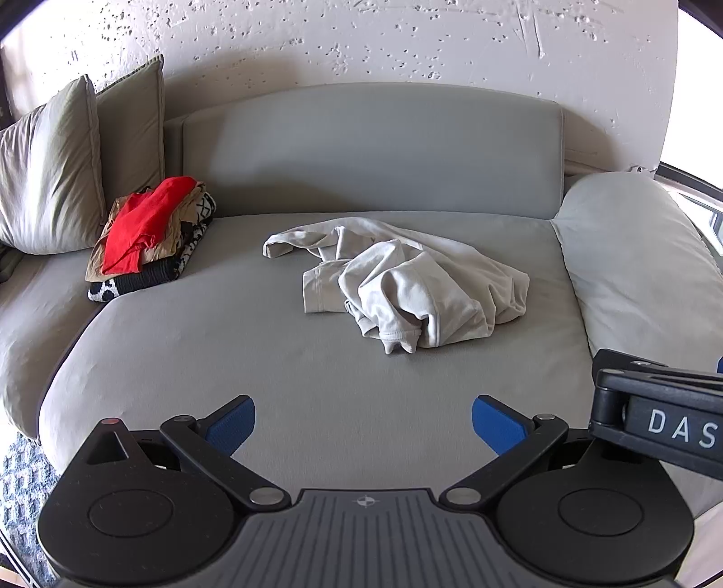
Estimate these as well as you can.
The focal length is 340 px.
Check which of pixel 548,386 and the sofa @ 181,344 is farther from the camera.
The sofa @ 181,344.
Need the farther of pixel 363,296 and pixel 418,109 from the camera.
Pixel 418,109.
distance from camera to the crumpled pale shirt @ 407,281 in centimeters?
34.9 centimetres.
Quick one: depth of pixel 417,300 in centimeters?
34.4 centimetres.
